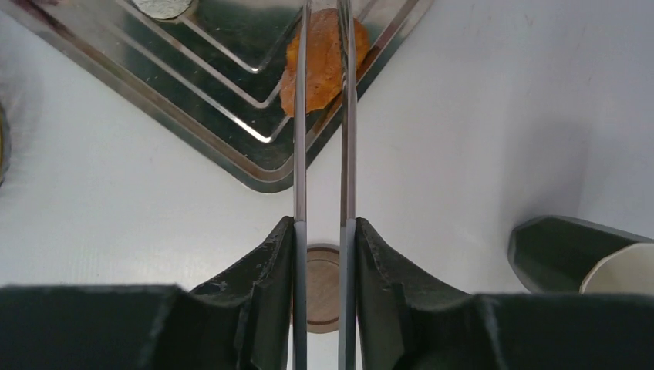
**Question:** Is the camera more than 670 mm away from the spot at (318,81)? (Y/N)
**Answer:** N

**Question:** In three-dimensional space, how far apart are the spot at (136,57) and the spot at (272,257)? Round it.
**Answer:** 29 cm

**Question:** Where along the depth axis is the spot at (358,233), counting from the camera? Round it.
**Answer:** 12 cm

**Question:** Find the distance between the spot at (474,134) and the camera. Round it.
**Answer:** 31 cm

